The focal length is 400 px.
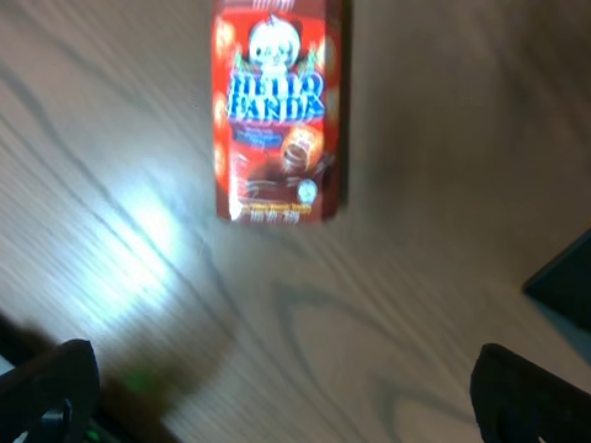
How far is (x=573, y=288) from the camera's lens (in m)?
0.261

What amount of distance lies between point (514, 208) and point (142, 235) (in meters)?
0.268

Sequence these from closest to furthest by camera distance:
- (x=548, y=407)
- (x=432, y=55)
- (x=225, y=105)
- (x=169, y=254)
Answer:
(x=548, y=407) < (x=225, y=105) < (x=432, y=55) < (x=169, y=254)

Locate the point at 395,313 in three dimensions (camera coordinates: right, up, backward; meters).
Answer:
(0.074, -0.068, -0.301)

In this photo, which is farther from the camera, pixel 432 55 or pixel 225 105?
pixel 432 55

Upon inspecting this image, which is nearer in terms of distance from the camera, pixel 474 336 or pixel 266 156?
pixel 266 156

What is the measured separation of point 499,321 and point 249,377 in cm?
19.4

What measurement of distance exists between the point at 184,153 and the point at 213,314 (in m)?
0.121

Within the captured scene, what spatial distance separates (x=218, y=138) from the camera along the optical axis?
24.5 cm

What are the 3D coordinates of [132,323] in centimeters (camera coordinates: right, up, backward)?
(-12.5, -7.8, -30.1)

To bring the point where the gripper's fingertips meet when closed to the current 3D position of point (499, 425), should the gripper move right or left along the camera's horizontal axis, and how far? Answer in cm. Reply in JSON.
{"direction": "right", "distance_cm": 4.8}

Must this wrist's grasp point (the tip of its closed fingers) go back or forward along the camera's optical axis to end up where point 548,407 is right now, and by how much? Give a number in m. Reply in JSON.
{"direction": "back", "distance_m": 0.025}

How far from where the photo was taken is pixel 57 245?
29.0 cm

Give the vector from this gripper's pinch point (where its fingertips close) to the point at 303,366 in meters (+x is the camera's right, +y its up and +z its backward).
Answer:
(0.010, -0.078, -0.213)

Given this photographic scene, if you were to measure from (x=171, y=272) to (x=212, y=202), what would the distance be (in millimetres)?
62

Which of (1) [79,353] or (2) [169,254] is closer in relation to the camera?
(1) [79,353]

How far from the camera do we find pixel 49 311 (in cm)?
29.9

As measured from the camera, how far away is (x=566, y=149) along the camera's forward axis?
0.281 metres

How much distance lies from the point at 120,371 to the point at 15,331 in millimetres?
87

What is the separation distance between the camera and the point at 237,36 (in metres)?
0.230

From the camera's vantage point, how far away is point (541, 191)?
28.6cm

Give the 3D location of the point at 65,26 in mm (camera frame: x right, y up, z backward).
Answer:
(-157, 133, -264)

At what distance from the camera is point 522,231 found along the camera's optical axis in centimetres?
29.1

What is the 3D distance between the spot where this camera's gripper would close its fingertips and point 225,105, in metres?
0.182

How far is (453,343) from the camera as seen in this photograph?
1.002ft

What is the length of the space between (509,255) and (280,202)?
0.175 meters

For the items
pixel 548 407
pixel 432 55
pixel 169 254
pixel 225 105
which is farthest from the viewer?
pixel 169 254
